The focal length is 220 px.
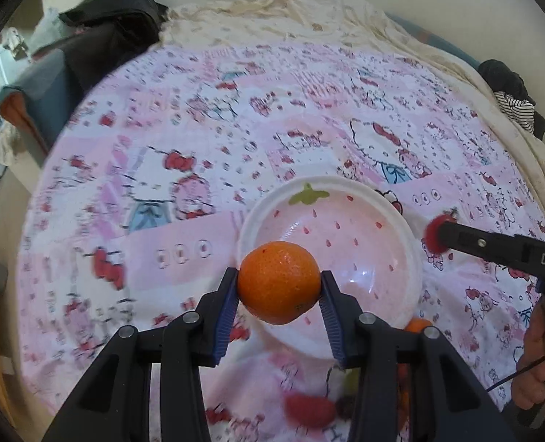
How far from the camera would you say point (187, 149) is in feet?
0.893

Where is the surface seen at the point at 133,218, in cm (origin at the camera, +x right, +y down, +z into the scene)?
(-14.8, -0.2, 20.6)

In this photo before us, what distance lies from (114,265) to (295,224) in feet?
0.652

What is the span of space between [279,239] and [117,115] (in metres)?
0.318

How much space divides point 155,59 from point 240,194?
18.16 inches

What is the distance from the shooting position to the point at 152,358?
0.199 ft

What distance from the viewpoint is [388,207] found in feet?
0.808

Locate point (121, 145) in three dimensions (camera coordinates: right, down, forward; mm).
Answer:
(-214, -105, 251)

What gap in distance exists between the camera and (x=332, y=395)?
156 millimetres

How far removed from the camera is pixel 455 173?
0.291m

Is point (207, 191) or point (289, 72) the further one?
point (289, 72)

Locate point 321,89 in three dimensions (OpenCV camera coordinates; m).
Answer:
(0.094, -0.257, 0.378)

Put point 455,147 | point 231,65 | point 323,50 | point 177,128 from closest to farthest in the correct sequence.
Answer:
point 177,128
point 455,147
point 231,65
point 323,50

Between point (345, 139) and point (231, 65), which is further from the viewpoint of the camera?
point (231, 65)

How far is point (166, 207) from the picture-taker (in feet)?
0.713

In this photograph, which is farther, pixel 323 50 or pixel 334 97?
pixel 323 50

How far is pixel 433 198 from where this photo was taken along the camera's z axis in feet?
0.858

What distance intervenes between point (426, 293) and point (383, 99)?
0.402m

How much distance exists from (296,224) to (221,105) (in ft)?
0.800

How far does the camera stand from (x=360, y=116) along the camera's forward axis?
1.122 ft

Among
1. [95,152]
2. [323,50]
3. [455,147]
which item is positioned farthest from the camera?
[323,50]

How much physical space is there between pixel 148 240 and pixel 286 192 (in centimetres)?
15.6

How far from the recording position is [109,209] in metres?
0.203
